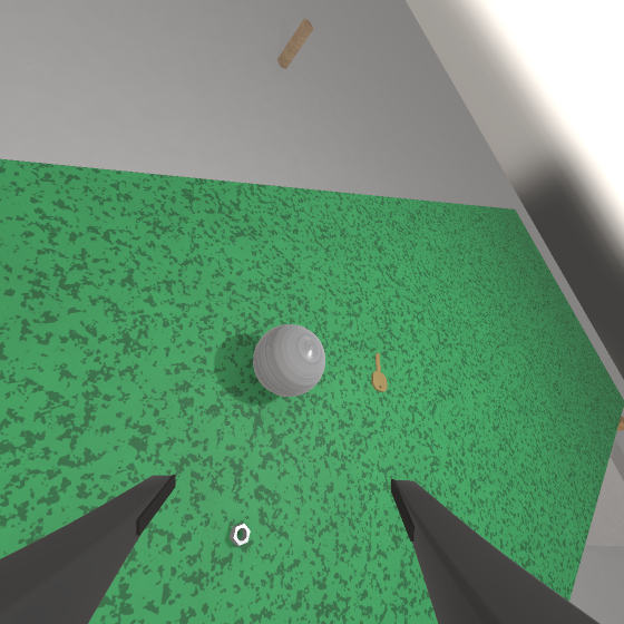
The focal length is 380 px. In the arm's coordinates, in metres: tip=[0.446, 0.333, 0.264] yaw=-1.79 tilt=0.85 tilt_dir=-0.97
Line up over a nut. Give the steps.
Nut: at (244, 536)
Where the gripper would land, going straight down: (131, 507)
Offset right in the picture: about 0.087 m
Offset up in the picture: about -0.015 m
Picture right, in the arm's axes = (cos(yaw), sin(yaw)) = (cos(-1.79), sin(-1.79)) = (-0.217, -0.976)
Picture up, in the arm's axes = (-sin(yaw), cos(yaw)) = (0.976, -0.217)
Move = offset right * picture right + offset up * picture up = 0.087 * (-0.217, -0.976) + (-0.015) * (0.976, -0.217) = (-0.034, -0.082) m
New position = tip + move = (0.446, 0.333) + (-0.034, -0.082) = (0.412, 0.251) m
Length of the move = sqrt((-0.034)^2 + (-0.082)^2) = 0.089 m
Lined up to begin with (within 0.02 m)? 0.089 >= 0.02, so no
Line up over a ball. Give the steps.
Ball: at (289, 360)
Where the gripper would land, going straight down: (131, 507)
Offset right in the picture: about 0.083 m
Offset up in the picture: about 0.112 m
Picture right, in the arm's axes = (cos(yaw), sin(yaw)) = (cos(-1.79), sin(-1.79)) = (-0.217, -0.976)
Picture up, in the arm's axes = (-sin(yaw), cos(yaw)) = (0.976, -0.217)
Move = offset right * picture right + offset up * picture up = 0.083 * (-0.217, -0.976) + 0.112 * (0.976, -0.217) = (0.091, -0.105) m
New position = tip + move = (0.446, 0.333) + (0.091, -0.105) = (0.537, 0.228) m
Length of the move = sqrt(0.091^2 + (-0.105)^2) = 0.139 m
Lined up to begin with (within 0.02 m)? 0.139 >= 0.02, so no
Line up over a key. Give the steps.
Key: at (378, 377)
Where the gripper would land, going straight down: (131, 507)
Offset right in the picture: about 0.254 m
Offset up in the picture: about 0.158 m
Picture right, in the arm's axes = (cos(yaw), sin(yaw)) = (cos(-1.79), sin(-1.79)) = (-0.217, -0.976)
Picture up, in the arm's axes = (-sin(yaw), cos(yaw)) = (0.976, -0.217)
Move = offset right * picture right + offset up * picture up = 0.254 * (-0.217, -0.976) + 0.158 * (0.976, -0.217) = (0.099, -0.282) m
New position = tip + move = (0.446, 0.333) + (0.099, -0.282) = (0.545, 0.051) m
Length of the move = sqrt(0.099^2 + (-0.282)^2) = 0.299 m
Lined up to begin with (within 0.02 m)? 0.299 >= 0.02, so no
